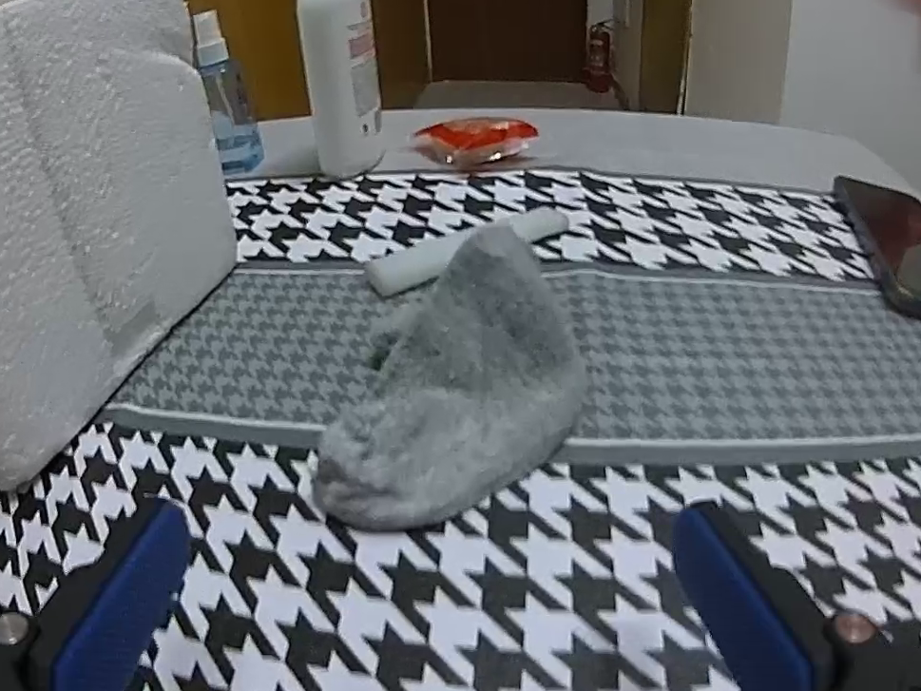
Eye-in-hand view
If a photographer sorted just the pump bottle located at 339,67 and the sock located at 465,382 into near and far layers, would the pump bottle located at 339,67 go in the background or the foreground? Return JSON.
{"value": "the background"}
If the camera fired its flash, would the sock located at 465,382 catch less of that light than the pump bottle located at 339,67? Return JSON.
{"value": "no"}
